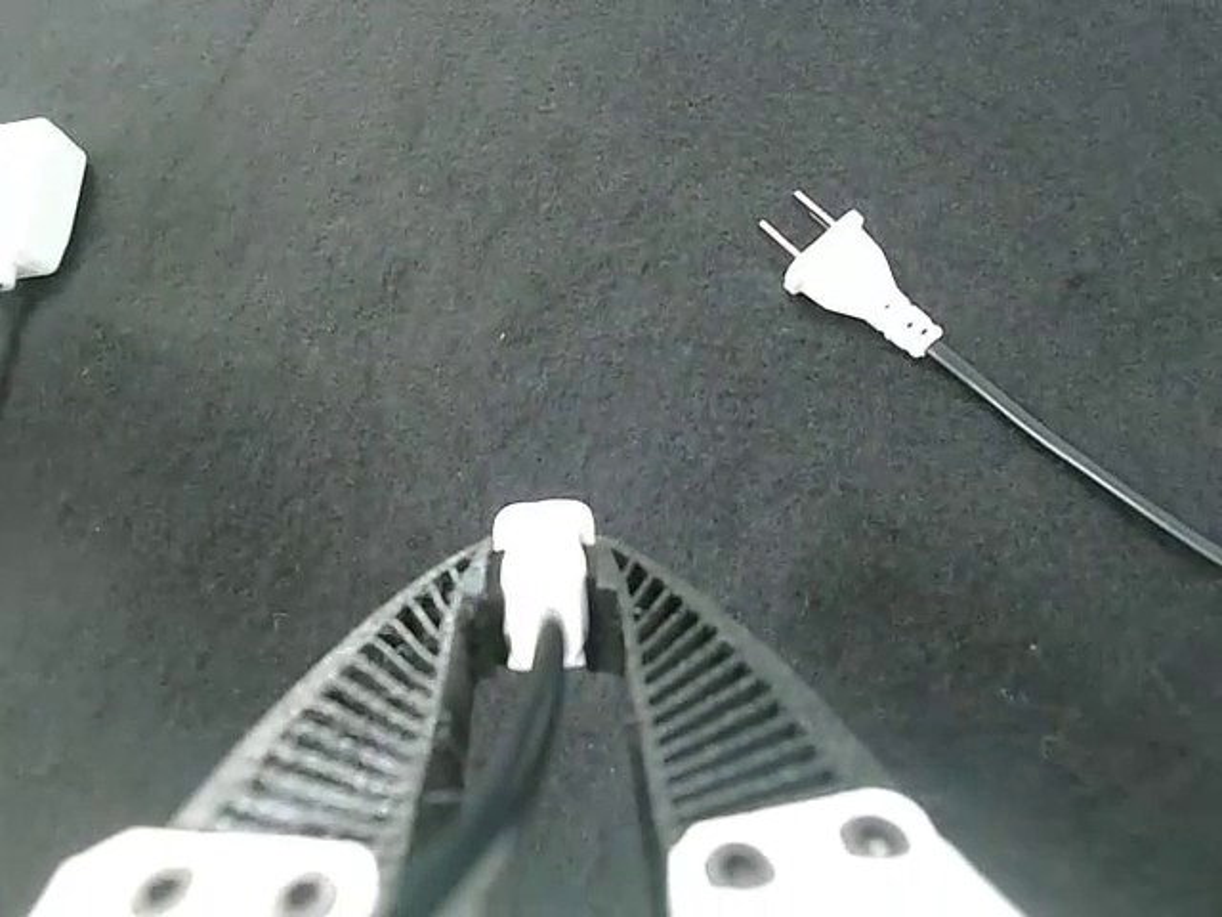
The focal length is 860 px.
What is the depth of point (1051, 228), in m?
0.218
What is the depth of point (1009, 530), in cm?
19.2
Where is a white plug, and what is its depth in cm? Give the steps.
Pixel: (842, 272)
Edges: (817, 303), (885, 254)
Apparent size = sqrt((885 - 817)**2 + (303 - 254)**2) = 84 px
True size ~ 2.0 cm
Distance = focal length * true size / apparent size = 860 * 2.0 / 84 = 20.5 cm
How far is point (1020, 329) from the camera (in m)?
0.210
